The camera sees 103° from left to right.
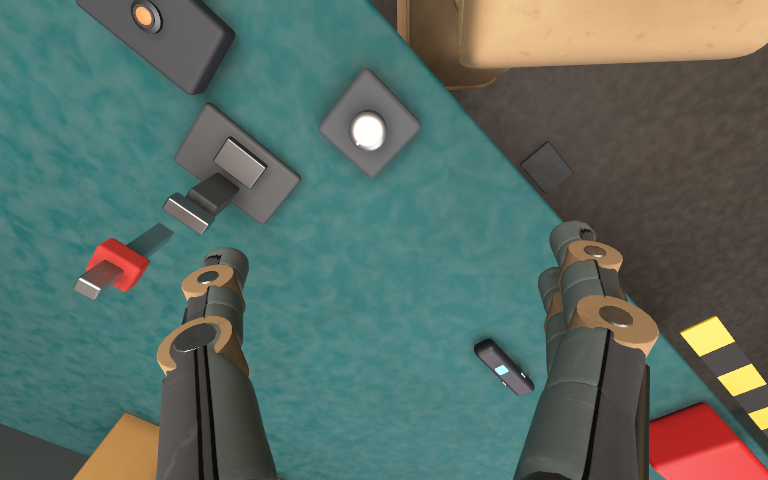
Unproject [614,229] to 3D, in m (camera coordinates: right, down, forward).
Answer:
(1.105, -0.050, 1.479)

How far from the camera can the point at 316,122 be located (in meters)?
0.545

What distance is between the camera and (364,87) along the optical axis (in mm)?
482

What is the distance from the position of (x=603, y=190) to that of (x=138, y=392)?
1945 millimetres

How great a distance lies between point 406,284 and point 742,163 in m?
1.627

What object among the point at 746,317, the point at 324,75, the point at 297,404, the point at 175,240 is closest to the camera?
the point at 324,75

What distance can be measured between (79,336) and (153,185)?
1.938 feet

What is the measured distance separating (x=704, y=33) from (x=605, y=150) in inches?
47.84

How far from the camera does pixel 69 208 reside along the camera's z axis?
25.76 inches

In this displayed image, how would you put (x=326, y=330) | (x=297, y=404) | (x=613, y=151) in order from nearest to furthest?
(x=326, y=330) → (x=297, y=404) → (x=613, y=151)

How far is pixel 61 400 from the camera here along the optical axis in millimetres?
1025

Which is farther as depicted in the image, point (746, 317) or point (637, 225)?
point (746, 317)

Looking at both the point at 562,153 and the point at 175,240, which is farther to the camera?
the point at 562,153

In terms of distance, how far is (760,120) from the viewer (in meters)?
1.215

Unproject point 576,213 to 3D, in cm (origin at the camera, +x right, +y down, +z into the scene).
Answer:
(90.2, -12.4, 144.6)

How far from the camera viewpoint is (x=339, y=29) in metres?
0.474

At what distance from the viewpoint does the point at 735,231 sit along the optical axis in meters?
1.457

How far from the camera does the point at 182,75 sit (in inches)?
18.72

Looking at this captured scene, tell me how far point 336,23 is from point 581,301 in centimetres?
54.1

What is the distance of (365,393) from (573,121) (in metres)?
1.289

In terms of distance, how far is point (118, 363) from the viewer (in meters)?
0.912

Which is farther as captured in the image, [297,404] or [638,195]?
[638,195]

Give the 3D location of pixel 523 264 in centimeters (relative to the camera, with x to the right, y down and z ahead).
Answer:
(30.6, 5.4, 67.6)
